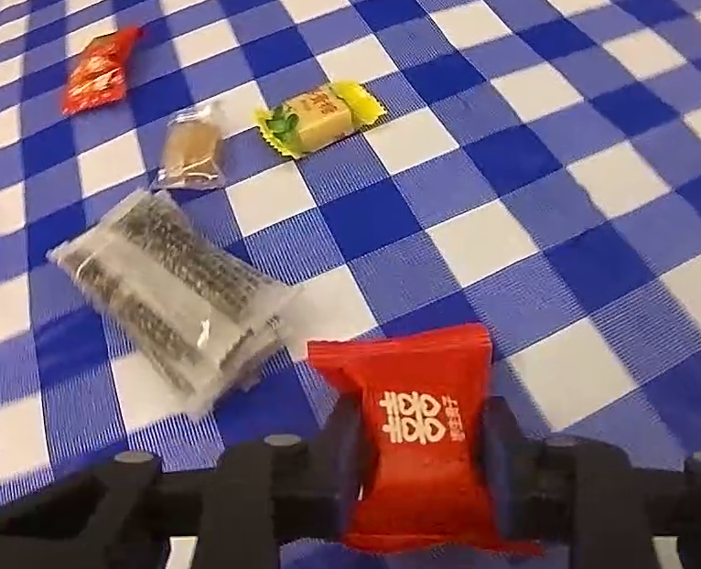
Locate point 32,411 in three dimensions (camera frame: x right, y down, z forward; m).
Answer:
(-0.105, 0.042, 0.205)

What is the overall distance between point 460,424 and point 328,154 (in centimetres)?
13.6

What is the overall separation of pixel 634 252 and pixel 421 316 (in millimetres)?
71

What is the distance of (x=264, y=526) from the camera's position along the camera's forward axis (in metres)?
0.079

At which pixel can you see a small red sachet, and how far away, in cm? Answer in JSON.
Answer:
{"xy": [102, 83], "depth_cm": 28.0}

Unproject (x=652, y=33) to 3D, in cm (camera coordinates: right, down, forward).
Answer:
(13.1, -11.0, 26.3)

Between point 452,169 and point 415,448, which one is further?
point 452,169

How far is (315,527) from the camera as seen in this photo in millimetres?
97

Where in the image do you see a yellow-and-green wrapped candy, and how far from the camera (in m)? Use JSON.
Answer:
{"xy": [318, 117], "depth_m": 0.245}

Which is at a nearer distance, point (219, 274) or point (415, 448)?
point (415, 448)

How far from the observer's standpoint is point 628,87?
0.245 m

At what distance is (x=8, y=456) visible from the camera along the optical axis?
196 mm

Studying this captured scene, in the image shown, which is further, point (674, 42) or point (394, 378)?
point (674, 42)

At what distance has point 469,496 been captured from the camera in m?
0.133

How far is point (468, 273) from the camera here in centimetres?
20.9

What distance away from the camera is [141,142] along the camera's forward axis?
271mm

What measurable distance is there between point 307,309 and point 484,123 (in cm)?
9.8

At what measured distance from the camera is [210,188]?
0.813ft

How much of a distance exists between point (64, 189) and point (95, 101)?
1.77 inches
